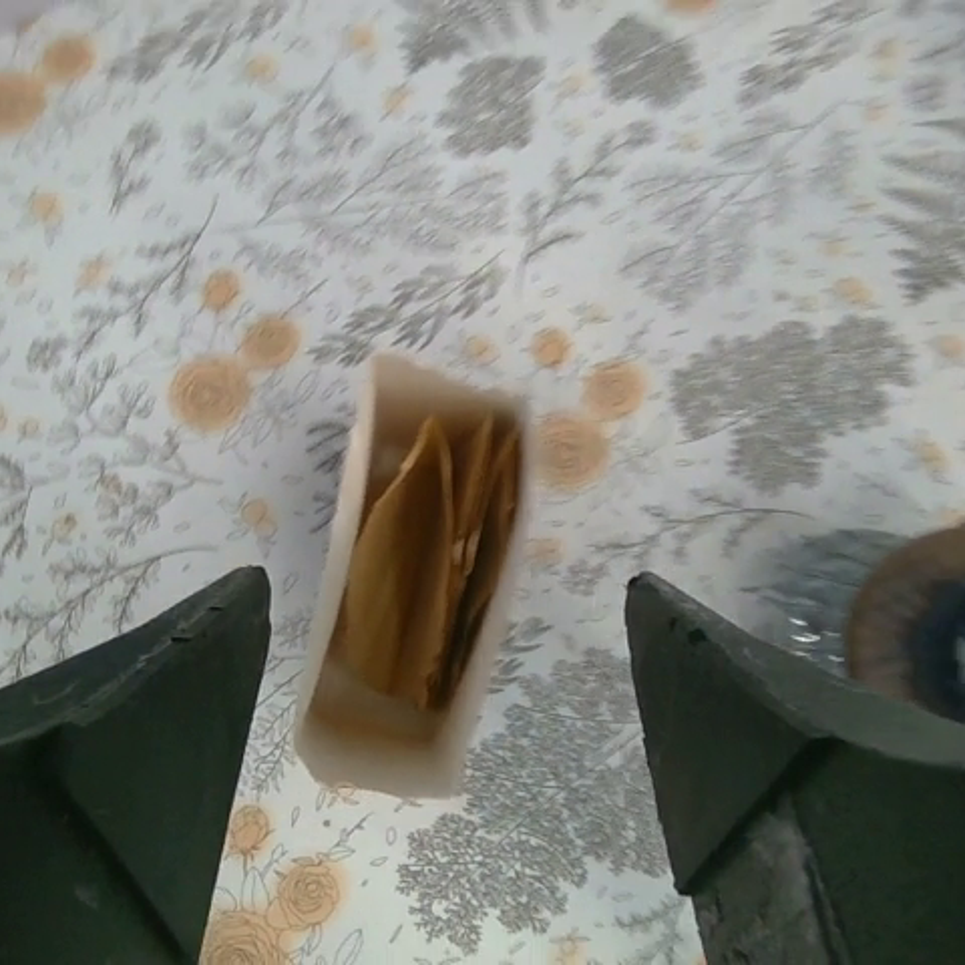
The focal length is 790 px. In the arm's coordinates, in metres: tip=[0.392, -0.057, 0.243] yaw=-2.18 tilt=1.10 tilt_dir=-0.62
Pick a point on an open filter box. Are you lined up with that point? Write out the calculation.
Open filter box: at (411, 584)
Where the gripper would land, going straight down: (440, 628)
Gap right in the image ~ -0.010 m
Gap up in the image ~ 0.015 m
Image right, in the arm's axes = (cos(yaw), sin(yaw)) = (cos(-2.18), sin(-2.18)) = (-0.572, -0.820)
Image up, in the arm's axes = (-sin(yaw), cos(yaw)) = (0.820, -0.572)
Move = gap right * image right + gap up * image up = -0.010 * (-0.572, -0.820) + 0.015 * (0.820, -0.572) = (0.018, 0.000) m
New position = tip + move = (0.392, -0.057) + (0.018, 0.000) = (0.410, -0.057) m
Length of the move = sqrt(0.018**2 + 0.000**2) = 0.018 m
Lined up (within 0.02 m)? 0.018 < 0.02, so yes
